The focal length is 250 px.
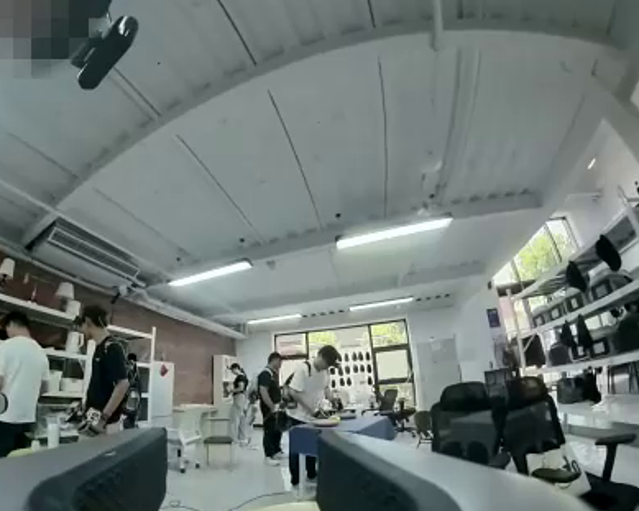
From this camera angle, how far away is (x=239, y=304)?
5.040 m

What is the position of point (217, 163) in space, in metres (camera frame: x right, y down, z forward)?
(-0.829, -0.827, 2.023)

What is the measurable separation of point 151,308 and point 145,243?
156.1 cm

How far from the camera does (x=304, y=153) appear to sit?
7.017 ft

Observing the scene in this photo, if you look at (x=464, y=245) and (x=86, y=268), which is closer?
(x=86, y=268)

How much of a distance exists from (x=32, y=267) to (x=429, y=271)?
20.964 ft

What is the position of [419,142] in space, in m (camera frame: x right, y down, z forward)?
(0.881, -0.974, 2.176)

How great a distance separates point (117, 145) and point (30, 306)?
1.879m

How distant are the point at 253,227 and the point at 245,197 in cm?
53.5

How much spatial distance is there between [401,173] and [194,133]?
6.138ft

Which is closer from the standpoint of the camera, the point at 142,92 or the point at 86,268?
the point at 142,92

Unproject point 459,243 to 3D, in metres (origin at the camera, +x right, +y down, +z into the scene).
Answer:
(2.154, -0.230, 3.896)

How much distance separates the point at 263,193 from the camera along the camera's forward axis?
246.8cm

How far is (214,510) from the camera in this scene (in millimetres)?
1389

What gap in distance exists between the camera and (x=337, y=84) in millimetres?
1647

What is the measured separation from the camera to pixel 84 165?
1558 millimetres

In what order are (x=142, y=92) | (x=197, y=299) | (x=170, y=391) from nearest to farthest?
(x=142, y=92) → (x=170, y=391) → (x=197, y=299)

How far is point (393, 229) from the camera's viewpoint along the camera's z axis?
2673 mm

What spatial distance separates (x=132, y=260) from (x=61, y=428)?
2368 mm

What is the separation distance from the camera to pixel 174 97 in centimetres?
142.6

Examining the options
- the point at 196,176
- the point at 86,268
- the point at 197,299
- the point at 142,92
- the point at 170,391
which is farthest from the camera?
the point at 197,299

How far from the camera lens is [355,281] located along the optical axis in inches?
190.21
